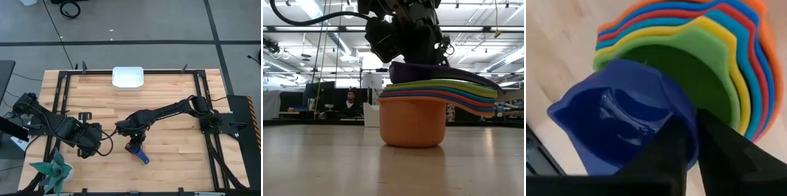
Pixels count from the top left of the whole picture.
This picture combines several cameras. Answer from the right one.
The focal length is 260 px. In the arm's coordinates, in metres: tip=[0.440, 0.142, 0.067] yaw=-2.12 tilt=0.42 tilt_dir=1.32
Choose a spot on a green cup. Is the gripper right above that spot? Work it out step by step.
Green cup: at (690, 76)
Where the gripper would land: (726, 58)
Gap right in the picture ≈ -0.002 m
Gap up in the picture ≈ 0.017 m, ignoring height (the point only appears below the landing spot because of the viewpoint)
Picture right, in the arm's axes = (cos(yaw), sin(yaw)) = (cos(-2.12), sin(-2.12)) = (-0.522, -0.853)
Picture up, in the arm's axes = (-sin(yaw), cos(yaw)) = (0.853, -0.522)
Move = gap right * picture right + gap up * picture up = -0.002 * (-0.522, -0.853) + 0.017 * (0.853, -0.522) = (0.016, -0.007) m
Goal = tip + move = (0.440, 0.142) + (0.016, -0.007) = (0.456, 0.135) m
Length of the move = sqrt(0.016^2 + (-0.007)^2) = 0.017 m
Lined up (within 0.02 m)? 0.017 < 0.02, so yes
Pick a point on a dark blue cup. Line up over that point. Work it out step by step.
Dark blue cup: at (623, 114)
Where the gripper would land: (726, 58)
Gap right in the picture ≈ -0.029 m
Gap up in the picture ≈ -0.002 m
Picture right, in the arm's axes = (cos(yaw), sin(yaw)) = (cos(-2.12), sin(-2.12)) = (-0.522, -0.853)
Picture up, in the arm's axes = (-sin(yaw), cos(yaw)) = (0.853, -0.522)
Move = gap right * picture right + gap up * picture up = -0.029 * (-0.522, -0.853) + (-0.002) * (0.853, -0.522) = (0.013, 0.026) m
Goal = tip + move = (0.440, 0.142) + (0.013, 0.026) = (0.453, 0.168) m
Length of the move = sqrt(0.013^2 + 0.026^2) = 0.029 m
Lined up to begin with (within 0.02 m)? 0.029 >= 0.02, so no
